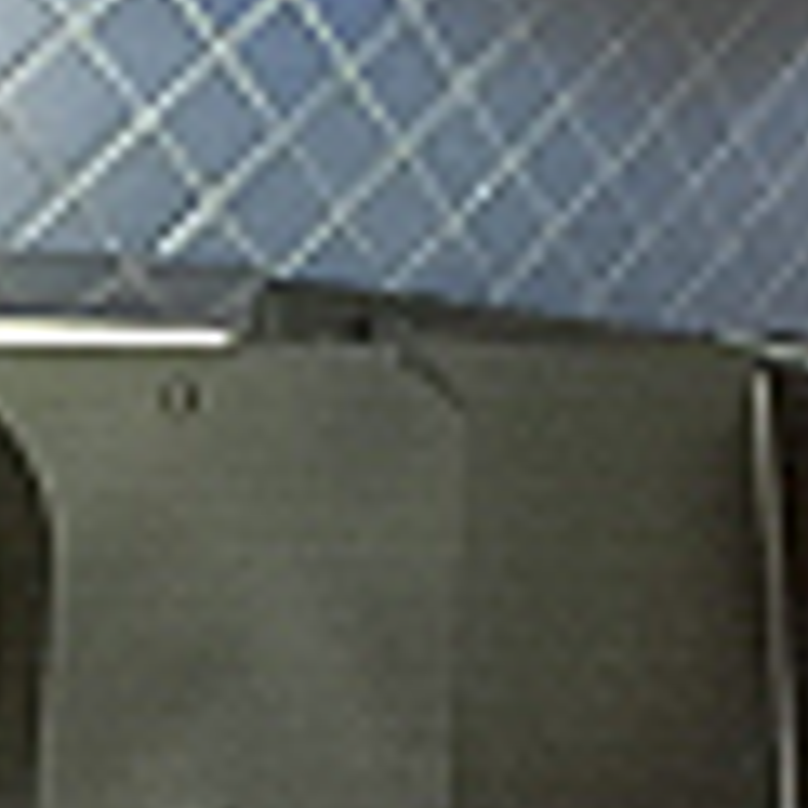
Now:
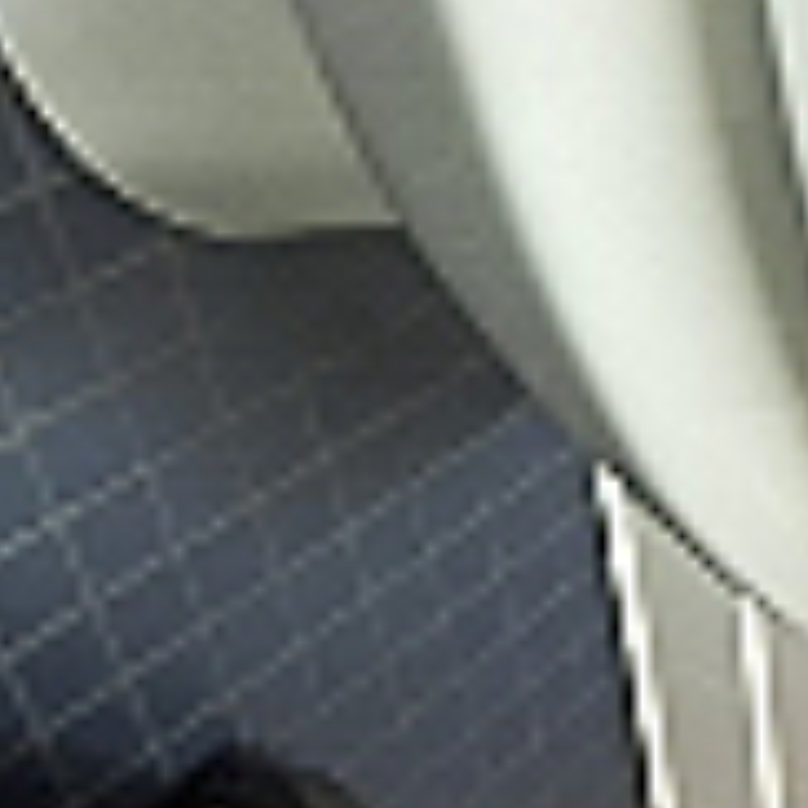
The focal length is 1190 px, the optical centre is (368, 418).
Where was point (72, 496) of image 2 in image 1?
[516, 139]
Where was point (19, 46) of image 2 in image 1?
out of view
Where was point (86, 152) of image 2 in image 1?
out of view
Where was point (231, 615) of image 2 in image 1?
[665, 227]
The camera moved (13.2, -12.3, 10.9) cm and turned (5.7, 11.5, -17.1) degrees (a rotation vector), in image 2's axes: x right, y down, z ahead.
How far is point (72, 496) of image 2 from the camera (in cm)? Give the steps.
In image 1: (516, 139)
Lens distortion: small
Without the rotation = (516, 139) rotated by (-5.7, -11.5, 17.1) degrees = (335, 281)
Disparity in x = 335 - 72 = 263 px
Pixels from centre = 335 - 368 = -33 px
Depth = (focal length · move right - pixels from centre · move ahead) / disparity = (1190 · 13.2 - (-33) · 10.9) / 263 = (15708 - (-359.7)) / 263 = 16067.7 / 263 = 61.1 cm
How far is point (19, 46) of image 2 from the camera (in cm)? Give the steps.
In image 1: out of view, so can't triangulate
Estimated depth ≈ 51.7 cm
